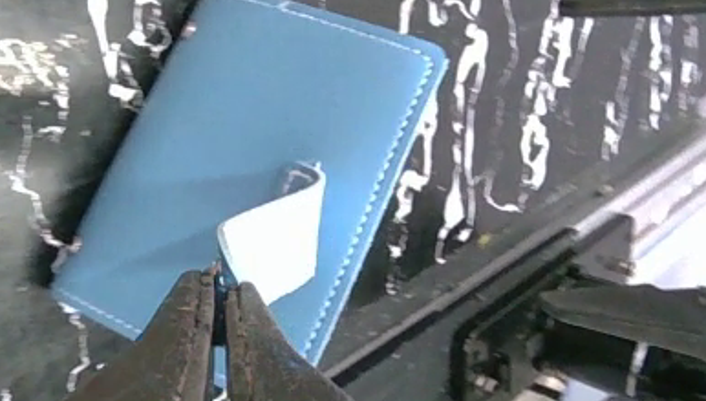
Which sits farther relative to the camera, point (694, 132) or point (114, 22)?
point (694, 132)

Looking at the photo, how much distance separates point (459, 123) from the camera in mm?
381

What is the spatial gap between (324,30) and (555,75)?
250mm

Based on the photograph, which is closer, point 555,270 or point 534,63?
point 534,63

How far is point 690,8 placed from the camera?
8.52 inches

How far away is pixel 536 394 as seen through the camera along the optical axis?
1.695ft

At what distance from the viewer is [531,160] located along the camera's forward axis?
44.5 cm

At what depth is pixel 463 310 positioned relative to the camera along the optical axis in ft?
1.42

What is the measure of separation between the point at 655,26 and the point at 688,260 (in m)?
0.24

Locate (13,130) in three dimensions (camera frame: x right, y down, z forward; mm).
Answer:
(-93, -19, 206)

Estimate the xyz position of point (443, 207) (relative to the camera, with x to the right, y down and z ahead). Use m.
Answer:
(0.041, 0.003, 0.388)

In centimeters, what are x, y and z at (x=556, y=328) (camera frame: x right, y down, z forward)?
(11.5, 7.4, 47.8)

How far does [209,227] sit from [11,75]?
0.07 metres

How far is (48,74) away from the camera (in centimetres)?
21.1

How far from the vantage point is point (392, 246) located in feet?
1.19

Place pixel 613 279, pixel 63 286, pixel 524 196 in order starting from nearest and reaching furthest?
pixel 63 286 < pixel 524 196 < pixel 613 279

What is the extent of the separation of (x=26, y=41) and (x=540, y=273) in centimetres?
35.4

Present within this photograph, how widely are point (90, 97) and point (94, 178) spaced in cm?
2.5

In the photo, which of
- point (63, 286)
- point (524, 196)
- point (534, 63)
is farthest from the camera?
point (524, 196)

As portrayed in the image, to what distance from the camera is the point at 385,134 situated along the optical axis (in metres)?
0.21

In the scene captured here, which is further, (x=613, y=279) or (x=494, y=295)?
(x=613, y=279)

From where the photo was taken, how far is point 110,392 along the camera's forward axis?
8.7cm

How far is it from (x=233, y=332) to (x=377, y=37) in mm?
125
